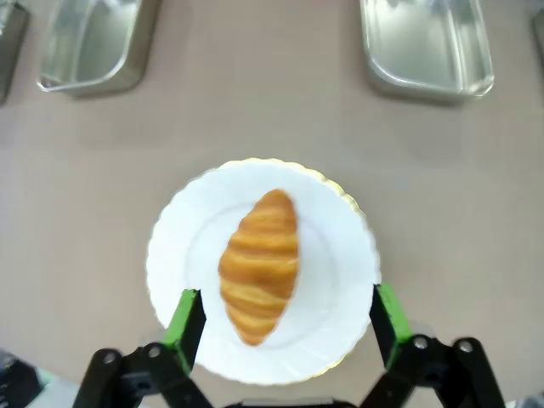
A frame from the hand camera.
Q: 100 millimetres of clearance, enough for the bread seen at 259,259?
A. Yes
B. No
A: A
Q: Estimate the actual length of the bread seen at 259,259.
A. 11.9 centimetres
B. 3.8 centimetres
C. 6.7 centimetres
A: A
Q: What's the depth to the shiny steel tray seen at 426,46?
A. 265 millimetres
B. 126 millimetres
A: A
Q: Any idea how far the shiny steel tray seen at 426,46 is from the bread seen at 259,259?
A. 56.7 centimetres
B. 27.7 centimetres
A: B
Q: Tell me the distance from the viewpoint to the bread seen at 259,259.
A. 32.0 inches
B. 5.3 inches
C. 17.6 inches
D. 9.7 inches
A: D
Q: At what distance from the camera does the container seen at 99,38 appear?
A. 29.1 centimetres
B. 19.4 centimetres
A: A
